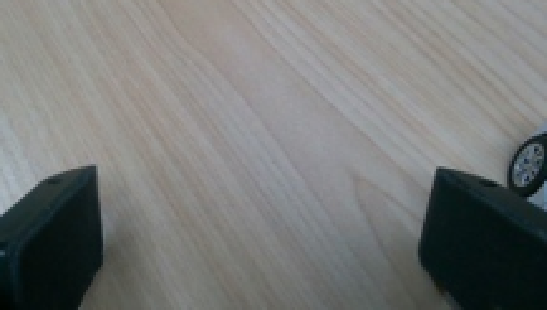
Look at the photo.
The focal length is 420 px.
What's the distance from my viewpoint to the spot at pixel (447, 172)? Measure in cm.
approx. 8.8 cm
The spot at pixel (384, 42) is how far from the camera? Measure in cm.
approx. 14.1 cm
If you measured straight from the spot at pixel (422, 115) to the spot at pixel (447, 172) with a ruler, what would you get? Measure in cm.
approx. 4.3 cm
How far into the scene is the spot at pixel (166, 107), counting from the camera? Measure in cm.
approx. 12.0 cm
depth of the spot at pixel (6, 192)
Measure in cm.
approx. 10.0 cm
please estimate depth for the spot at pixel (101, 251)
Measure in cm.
approx. 9.5 cm
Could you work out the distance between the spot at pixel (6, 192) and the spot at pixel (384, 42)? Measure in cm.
approx. 12.2 cm
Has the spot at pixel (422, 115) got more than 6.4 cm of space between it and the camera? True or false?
true
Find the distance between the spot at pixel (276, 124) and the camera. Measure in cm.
approx. 12.0 cm
